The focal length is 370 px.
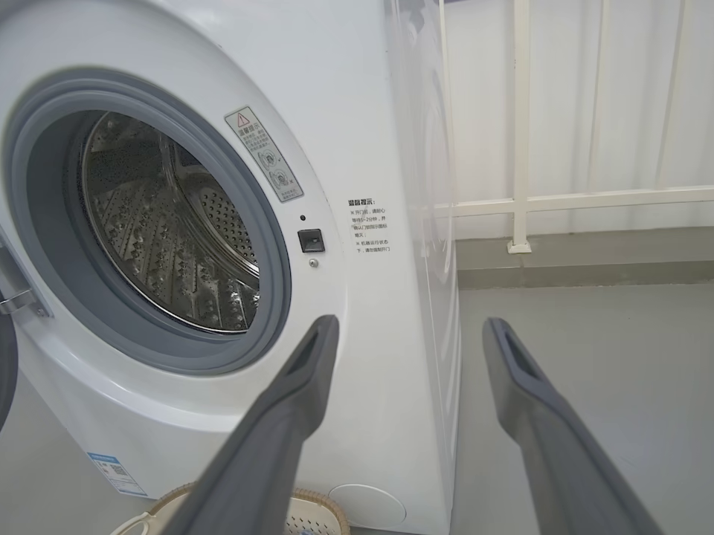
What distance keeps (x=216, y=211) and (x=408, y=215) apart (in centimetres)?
54.1

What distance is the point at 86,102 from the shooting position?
33.1 cm

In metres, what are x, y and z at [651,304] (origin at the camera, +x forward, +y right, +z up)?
(0.873, 0.769, -0.097)

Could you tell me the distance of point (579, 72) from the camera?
2.891ft

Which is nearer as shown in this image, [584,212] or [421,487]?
[421,487]

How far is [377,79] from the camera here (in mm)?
243

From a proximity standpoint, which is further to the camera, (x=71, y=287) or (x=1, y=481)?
(x=1, y=481)

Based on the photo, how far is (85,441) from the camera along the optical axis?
599 millimetres

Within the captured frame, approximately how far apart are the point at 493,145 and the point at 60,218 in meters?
0.980

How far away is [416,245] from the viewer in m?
0.305

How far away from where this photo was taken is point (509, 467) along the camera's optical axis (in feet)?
1.877

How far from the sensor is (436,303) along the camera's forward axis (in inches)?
15.84

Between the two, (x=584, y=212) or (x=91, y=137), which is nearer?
(x=91, y=137)

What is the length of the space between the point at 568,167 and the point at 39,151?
1119 millimetres

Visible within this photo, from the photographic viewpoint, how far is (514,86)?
0.909 m

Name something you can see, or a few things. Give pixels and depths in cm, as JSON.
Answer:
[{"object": "white railing", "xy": [639, 198], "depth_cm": 93.4}]

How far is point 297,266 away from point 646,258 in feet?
3.461

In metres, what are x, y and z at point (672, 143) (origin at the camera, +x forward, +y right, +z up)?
(0.846, 0.812, 0.323)
